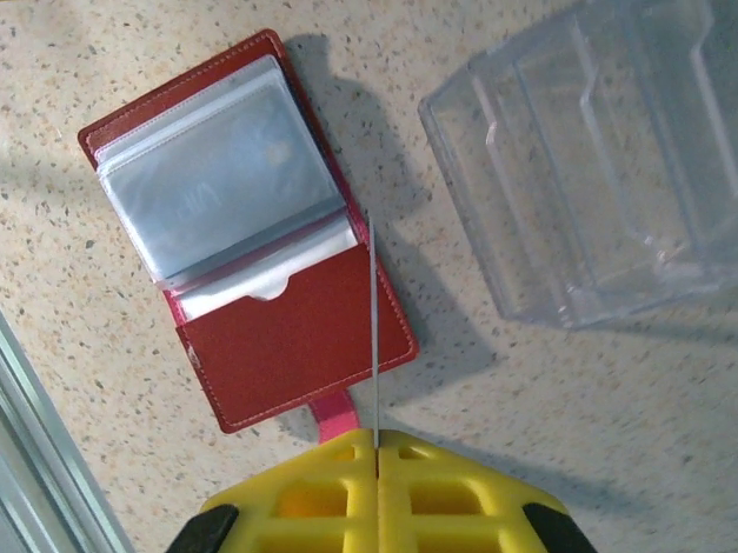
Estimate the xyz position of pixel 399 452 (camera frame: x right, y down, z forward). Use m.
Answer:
(0.005, 0.030, 0.079)

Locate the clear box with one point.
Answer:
(605, 172)

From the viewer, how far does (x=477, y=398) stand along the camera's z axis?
220 mm

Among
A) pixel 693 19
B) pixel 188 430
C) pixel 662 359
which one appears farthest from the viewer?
pixel 188 430

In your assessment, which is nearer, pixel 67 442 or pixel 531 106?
pixel 531 106

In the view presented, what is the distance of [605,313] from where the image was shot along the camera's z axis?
0.681ft

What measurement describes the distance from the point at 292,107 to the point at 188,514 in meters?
0.217

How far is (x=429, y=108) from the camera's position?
200 mm

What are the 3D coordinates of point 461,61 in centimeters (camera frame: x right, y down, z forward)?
(4.0, -9.1, 19.6)

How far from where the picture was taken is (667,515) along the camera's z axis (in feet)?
0.725

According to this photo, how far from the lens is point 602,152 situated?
0.196m

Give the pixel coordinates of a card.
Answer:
[373,337]

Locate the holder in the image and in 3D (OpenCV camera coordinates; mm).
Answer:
(264, 266), at (-48, -5, 212)

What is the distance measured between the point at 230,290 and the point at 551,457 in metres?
0.174

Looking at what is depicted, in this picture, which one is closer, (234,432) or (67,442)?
(234,432)

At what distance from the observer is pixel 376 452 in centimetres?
7.8

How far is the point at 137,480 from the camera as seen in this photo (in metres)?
0.246

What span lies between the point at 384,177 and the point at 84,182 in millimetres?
145

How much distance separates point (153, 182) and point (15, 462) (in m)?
0.177

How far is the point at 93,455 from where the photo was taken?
24.6 centimetres
